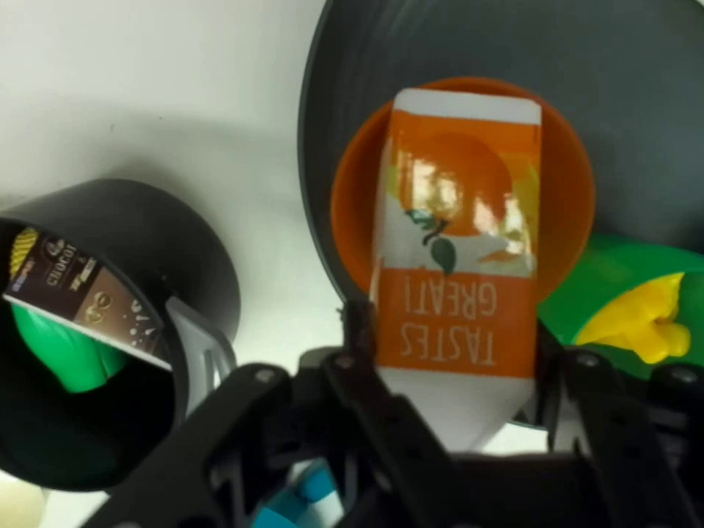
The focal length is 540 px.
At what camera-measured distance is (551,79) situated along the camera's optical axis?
0.23 m

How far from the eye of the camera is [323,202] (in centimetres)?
22.2

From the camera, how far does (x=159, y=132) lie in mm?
246

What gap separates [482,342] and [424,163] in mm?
49

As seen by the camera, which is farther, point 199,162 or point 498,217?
point 199,162

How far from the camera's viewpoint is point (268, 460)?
0.12m

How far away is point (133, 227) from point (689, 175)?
232mm

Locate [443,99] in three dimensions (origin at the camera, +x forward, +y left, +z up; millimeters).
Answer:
(146, -24, 44)

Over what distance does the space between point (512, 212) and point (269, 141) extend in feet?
0.45

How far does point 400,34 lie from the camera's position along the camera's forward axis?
0.721ft

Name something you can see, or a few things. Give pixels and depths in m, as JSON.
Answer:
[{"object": "black pot", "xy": [153, 221], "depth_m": 0.210}, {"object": "orange bowl", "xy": [568, 198], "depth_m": 0.163}]

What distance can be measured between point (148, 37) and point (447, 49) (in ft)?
0.42

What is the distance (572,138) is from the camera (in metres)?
0.15

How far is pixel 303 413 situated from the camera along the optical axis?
0.12 metres

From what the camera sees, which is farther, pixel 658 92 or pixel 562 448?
pixel 658 92

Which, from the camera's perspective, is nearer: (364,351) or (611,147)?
(364,351)

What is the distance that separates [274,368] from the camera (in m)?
0.12

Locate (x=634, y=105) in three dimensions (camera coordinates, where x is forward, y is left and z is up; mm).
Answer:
(231, -118, 66)
